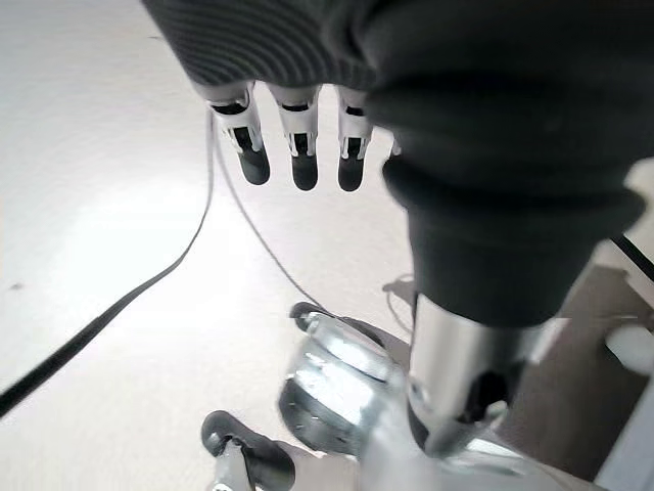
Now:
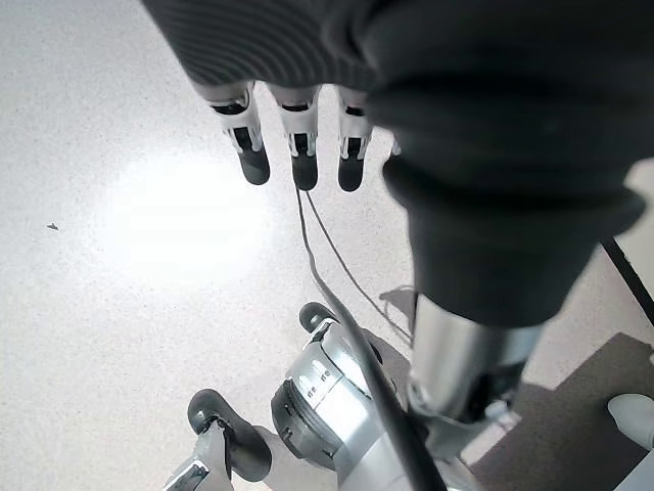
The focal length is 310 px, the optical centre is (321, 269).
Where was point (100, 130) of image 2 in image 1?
[58, 177]
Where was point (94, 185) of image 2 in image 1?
[62, 232]
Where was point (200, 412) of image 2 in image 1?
[213, 434]
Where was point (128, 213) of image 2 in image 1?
[102, 252]
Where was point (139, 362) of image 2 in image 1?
[141, 399]
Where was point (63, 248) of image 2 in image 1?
[42, 300]
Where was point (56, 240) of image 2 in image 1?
[34, 294]
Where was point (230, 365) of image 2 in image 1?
[234, 382]
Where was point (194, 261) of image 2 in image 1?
[178, 286]
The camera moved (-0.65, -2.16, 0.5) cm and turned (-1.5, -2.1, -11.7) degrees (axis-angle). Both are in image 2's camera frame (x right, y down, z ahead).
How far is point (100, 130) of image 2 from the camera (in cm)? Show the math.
Same point in image 1: (58, 177)
Lens distortion: small
With the camera's turn undone = (58, 177) rotated by (1.5, 2.1, 11.7) degrees = (99, 121)
Parallax in y = 121 - 130 = -9 px, too small to triangulate
Depth by eye ≈ 64.8 cm
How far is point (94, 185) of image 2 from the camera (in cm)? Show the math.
Same point in image 1: (62, 232)
Lens distortion: small
With the camera's turn undone = (62, 232) rotated by (1.5, 2.1, 11.7) degrees = (93, 175)
Parallax in y = 175 - 185 = -10 px
Pixels from centre = 175 - 269 = -94 px
Depth = (focal length * move down - pixels from centre * move ahead) / parallax = (310 * (-2.16) - (-94) * 0.5) / (-10) = (-669.6 - (-47)) / (-10) = -622.6 / (-10) = 62.3 cm
